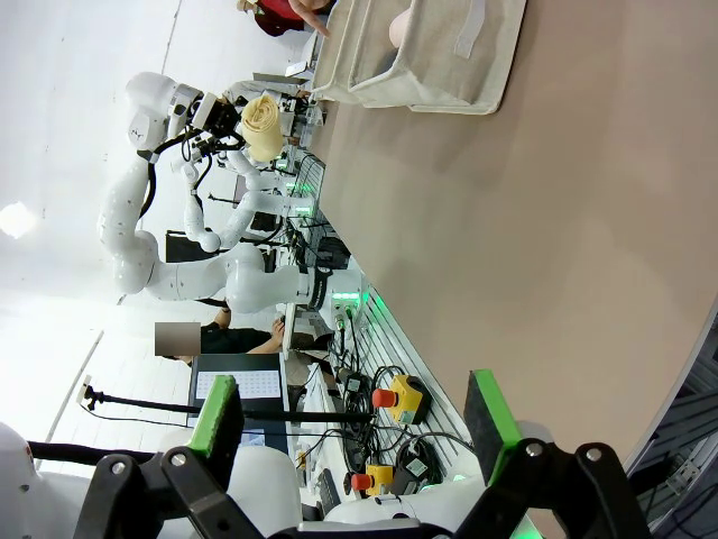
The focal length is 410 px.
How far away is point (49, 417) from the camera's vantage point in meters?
2.49

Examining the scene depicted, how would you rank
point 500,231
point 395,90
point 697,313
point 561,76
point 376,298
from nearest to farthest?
point 697,313 < point 561,76 < point 500,231 < point 395,90 < point 376,298

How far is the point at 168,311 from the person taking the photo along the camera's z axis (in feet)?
14.49

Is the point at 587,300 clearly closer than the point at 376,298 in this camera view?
Yes

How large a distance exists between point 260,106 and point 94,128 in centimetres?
419.2

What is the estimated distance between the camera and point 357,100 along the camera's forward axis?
77.4 centimetres

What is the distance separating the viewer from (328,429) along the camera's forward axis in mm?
1239

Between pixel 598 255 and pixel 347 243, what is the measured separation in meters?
0.68

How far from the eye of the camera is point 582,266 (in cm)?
29.1

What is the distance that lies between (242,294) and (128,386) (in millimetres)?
2916

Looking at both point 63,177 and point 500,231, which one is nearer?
point 500,231

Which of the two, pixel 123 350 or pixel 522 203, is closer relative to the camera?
pixel 522 203

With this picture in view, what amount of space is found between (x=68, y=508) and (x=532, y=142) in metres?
0.62

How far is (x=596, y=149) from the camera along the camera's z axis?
28.3 cm

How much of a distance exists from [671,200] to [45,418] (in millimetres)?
3763

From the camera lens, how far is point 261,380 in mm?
1456

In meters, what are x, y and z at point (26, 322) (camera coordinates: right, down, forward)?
(-3.582, 0.491, 3.300)

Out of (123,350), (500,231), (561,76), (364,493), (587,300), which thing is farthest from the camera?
(123,350)

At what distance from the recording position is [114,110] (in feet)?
12.08

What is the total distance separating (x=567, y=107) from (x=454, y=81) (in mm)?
136

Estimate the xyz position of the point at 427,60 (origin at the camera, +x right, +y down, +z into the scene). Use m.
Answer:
(0.071, -0.225, 0.378)

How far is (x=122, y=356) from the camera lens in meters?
3.51

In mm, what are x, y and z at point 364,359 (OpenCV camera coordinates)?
(12, 233, 1130)
